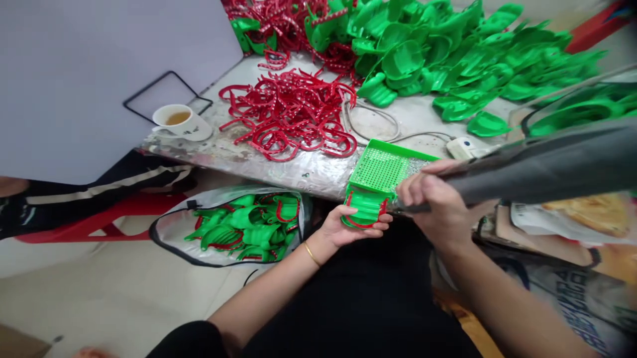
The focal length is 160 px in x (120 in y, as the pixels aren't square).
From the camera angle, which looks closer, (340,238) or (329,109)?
(340,238)

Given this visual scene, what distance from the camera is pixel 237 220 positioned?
455 mm

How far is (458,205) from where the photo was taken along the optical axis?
0.13 m

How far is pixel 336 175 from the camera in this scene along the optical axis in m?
0.35

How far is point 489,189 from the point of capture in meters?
0.12

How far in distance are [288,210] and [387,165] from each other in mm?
320

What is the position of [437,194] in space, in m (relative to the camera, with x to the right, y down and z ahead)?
(0.098, 0.019, 0.133)

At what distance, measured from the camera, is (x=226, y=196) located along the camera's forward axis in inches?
18.22

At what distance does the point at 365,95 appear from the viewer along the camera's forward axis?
42.6 centimetres

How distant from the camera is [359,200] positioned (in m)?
0.33

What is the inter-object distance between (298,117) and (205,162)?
26.1 centimetres

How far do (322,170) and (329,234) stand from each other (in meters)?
0.18

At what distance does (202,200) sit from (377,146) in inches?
20.50

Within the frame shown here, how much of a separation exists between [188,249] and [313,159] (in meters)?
0.45

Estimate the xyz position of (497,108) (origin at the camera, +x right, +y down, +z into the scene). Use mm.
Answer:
(536, -282, 476)

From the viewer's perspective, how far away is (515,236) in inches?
12.60

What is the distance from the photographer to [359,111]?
1.425ft

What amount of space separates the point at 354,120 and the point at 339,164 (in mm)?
177

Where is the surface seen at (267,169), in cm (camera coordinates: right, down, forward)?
(-12.4, -2.7, 35.9)
